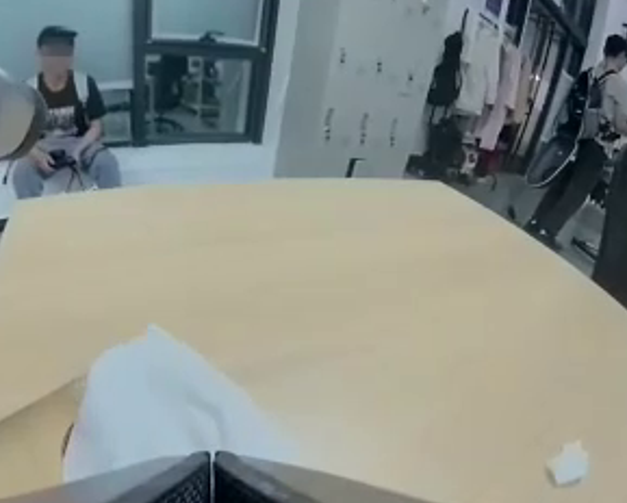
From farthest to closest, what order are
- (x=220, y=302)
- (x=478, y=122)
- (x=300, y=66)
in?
(x=478, y=122) > (x=300, y=66) > (x=220, y=302)

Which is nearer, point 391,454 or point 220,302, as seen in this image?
point 391,454

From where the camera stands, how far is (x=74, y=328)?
0.745 feet

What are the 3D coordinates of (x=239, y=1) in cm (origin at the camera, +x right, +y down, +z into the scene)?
(-38.9, -170.4, 196.3)

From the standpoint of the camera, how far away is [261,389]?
0.235 metres

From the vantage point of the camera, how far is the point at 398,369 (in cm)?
29.0

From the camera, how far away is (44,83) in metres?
1.210

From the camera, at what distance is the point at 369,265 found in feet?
1.418

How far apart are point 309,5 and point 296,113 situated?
661 millimetres

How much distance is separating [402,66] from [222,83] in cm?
120.7

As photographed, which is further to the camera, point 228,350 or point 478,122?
point 478,122

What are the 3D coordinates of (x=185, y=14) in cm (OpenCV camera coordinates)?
(-71.3, -155.9, 181.0)

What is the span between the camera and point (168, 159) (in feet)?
6.623

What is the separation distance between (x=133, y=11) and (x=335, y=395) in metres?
2.314

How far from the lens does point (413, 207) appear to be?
66.8 centimetres

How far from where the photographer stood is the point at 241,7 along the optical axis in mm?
1994

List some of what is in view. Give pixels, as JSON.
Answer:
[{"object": "white tissue", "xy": [142, 395]}]

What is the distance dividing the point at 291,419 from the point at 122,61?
228.4cm
